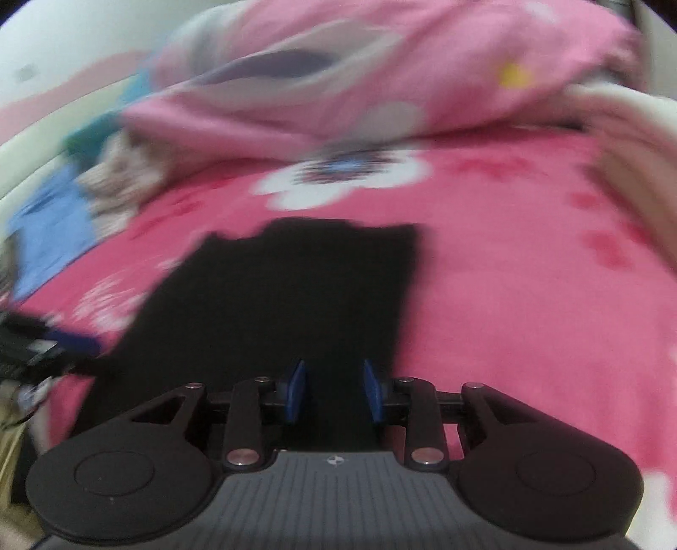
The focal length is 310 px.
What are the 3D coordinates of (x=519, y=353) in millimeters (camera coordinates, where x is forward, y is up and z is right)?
(155, -38, 104)

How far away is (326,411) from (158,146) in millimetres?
549

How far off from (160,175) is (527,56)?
68.0cm

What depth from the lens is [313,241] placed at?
23.1 centimetres

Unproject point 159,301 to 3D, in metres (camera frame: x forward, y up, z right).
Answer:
(0.218, -0.011, -0.141)

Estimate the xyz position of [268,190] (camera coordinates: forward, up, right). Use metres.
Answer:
(0.404, 0.131, -0.094)

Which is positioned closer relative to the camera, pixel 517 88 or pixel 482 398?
pixel 482 398

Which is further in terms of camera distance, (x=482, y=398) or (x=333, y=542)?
(x=482, y=398)

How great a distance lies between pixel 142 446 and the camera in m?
0.050

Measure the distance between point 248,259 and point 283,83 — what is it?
30.0 centimetres

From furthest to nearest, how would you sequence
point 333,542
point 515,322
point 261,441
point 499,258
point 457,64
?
point 457,64 → point 499,258 → point 515,322 → point 261,441 → point 333,542

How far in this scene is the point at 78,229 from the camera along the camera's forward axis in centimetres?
43.6

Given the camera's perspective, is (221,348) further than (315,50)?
No

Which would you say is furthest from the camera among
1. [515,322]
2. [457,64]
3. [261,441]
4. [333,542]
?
[457,64]

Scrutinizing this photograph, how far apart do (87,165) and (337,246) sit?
2.154ft

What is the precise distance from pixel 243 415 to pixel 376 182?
32.2cm

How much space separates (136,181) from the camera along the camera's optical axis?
49.9 cm

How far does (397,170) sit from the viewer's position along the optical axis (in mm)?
360

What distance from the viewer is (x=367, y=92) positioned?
1.164ft

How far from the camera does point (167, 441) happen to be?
0.054 m

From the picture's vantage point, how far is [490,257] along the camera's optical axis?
21.8 cm

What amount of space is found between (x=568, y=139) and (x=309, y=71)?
41.9cm

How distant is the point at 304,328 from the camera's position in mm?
174
